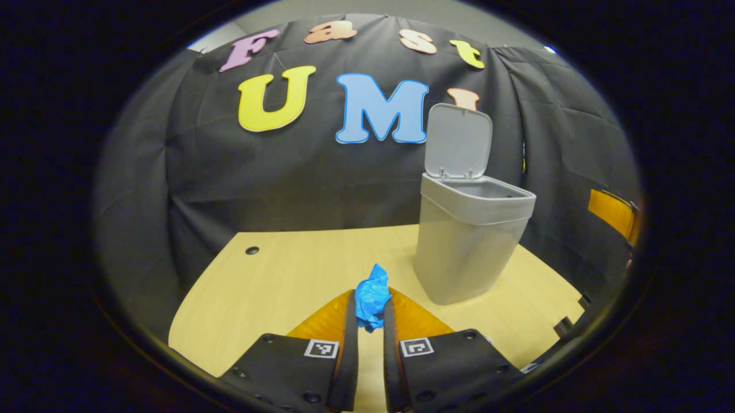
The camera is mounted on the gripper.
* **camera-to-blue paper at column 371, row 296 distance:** 12.2 cm
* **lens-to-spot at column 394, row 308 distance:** 10.7 cm
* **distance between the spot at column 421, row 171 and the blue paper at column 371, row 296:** 66.0 cm
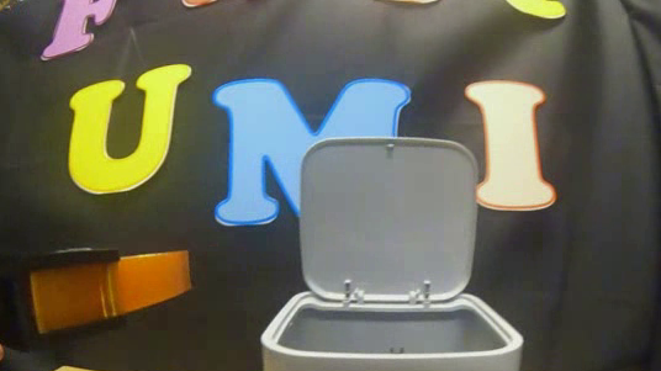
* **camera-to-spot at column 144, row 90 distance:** 74.9 cm
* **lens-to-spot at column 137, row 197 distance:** 71.6 cm
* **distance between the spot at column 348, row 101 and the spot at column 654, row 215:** 69.3 cm
